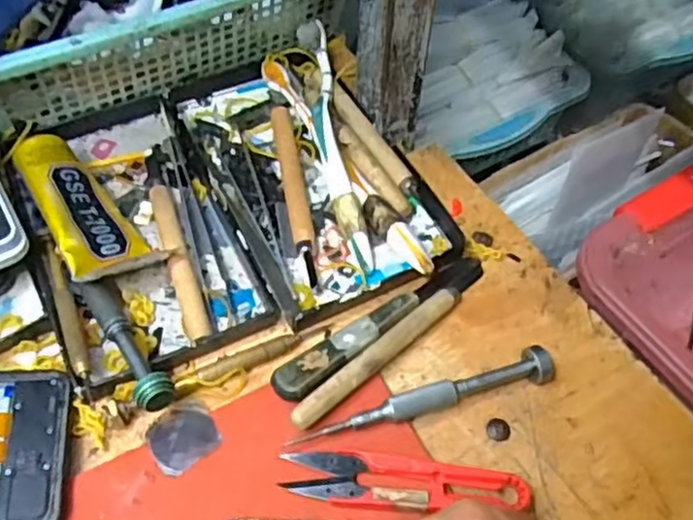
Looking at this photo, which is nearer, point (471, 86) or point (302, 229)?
point (302, 229)

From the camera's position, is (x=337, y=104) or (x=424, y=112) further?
(x=424, y=112)

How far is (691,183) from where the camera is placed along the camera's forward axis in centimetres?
44.1

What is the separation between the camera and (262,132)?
418 millimetres

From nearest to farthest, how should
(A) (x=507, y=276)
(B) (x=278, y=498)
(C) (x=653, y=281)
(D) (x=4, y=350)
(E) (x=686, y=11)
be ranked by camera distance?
(B) (x=278, y=498) < (D) (x=4, y=350) < (A) (x=507, y=276) < (C) (x=653, y=281) < (E) (x=686, y=11)

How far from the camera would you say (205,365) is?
1.100 feet

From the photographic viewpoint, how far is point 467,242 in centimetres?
38.0

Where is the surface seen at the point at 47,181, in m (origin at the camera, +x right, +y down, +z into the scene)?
(-0.154, -0.040, 0.359)

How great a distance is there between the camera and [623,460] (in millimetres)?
315

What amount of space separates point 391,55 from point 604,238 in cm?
17.2

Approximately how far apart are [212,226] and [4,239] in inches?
3.96

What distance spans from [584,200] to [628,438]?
20.6cm

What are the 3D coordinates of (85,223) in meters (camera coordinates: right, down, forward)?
(-0.133, -0.019, 0.356)

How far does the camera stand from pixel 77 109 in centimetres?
40.1

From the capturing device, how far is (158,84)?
0.415 m

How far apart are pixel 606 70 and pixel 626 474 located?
0.418 metres

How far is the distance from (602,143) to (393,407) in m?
0.239

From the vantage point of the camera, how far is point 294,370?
1.047 feet

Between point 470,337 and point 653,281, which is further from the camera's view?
point 653,281

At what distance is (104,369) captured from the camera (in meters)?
0.333

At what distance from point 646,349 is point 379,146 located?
0.187 meters

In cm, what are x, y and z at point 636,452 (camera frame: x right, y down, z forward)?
(13.2, 8.7, 31.7)

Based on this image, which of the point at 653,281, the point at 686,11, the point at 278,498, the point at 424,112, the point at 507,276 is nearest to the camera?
the point at 278,498
